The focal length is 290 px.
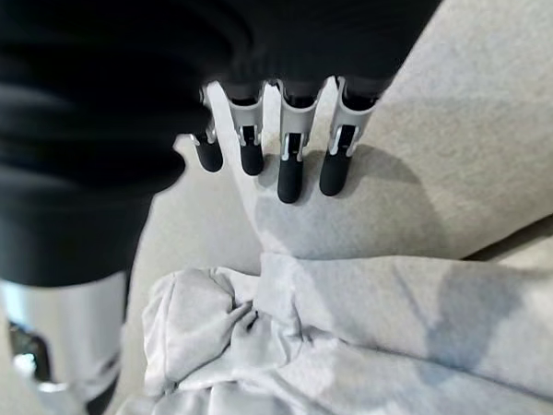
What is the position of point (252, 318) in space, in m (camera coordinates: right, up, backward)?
(-0.023, -0.104, -0.266)

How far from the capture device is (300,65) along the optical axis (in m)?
0.079

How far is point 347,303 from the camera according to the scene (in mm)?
155

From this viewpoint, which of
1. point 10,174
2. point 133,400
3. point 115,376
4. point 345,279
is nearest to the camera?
point 10,174

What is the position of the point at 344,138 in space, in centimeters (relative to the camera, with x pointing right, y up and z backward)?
(3.2, 3.2, -14.1)

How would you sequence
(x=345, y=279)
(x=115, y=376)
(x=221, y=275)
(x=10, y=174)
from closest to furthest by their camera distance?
(x=10, y=174) → (x=115, y=376) → (x=345, y=279) → (x=221, y=275)

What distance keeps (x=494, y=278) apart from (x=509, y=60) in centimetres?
12.8

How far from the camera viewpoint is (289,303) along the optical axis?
176mm

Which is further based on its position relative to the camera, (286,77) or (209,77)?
(286,77)

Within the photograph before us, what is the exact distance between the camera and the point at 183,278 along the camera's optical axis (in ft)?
0.929

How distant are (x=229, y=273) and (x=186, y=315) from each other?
0.069 metres

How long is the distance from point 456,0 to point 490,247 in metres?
0.148

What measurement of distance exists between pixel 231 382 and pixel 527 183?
0.736 ft

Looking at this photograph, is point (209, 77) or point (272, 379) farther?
point (272, 379)

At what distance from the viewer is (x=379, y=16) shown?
0.066 m

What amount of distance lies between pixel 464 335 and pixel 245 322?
0.179 m

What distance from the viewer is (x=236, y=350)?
22.8 centimetres

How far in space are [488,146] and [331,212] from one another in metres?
0.092

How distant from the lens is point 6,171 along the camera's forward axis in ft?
0.142

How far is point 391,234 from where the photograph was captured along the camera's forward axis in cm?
17.6

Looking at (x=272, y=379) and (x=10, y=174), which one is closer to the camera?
(x=10, y=174)

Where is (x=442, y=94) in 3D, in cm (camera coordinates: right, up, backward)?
(9.7, 6.6, -18.0)

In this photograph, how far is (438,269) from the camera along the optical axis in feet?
0.455
